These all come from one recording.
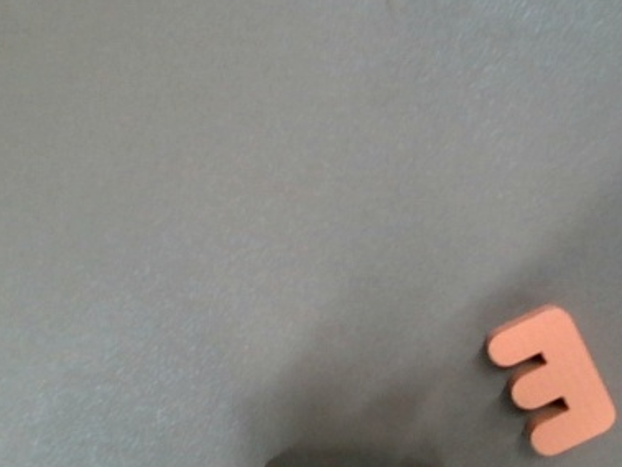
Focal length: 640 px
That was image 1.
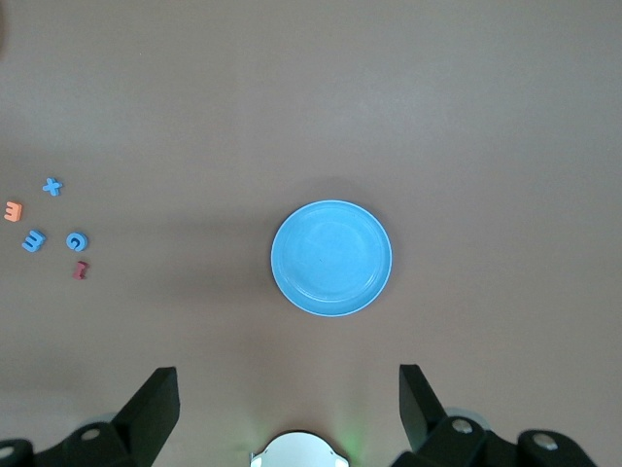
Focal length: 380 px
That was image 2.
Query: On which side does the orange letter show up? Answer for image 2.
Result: left
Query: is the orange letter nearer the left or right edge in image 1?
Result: right
